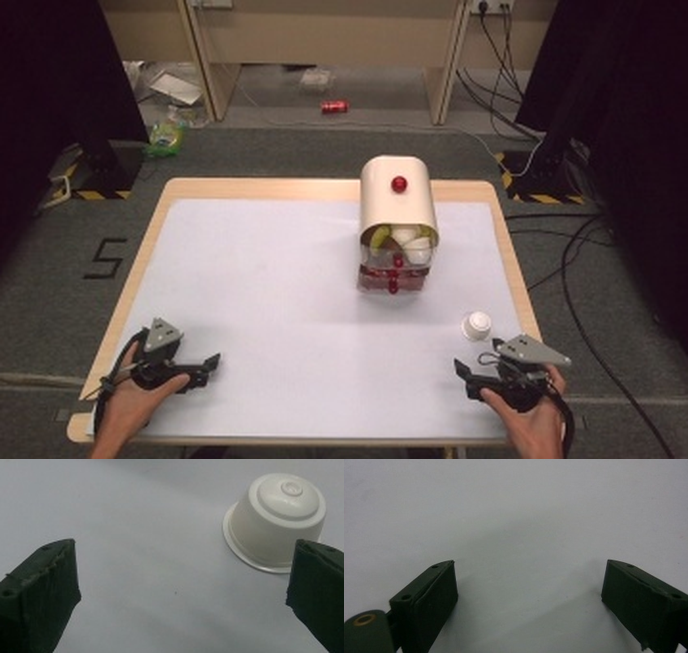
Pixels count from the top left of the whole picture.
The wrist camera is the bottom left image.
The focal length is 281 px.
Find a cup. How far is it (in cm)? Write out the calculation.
Position in the image: (276, 523)
Edges: (242, 560), (311, 483)
Size in pixels = sqrt((311 - 242)^2 + (560 - 483)^2) = 103 px
Real size: about 5.0 cm
Distance = focal length * real size / size in pixels = 281 * 5.0 / 103 = 13.6 cm
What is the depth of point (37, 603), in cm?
6.8
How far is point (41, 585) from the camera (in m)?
0.070
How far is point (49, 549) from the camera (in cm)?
8.4
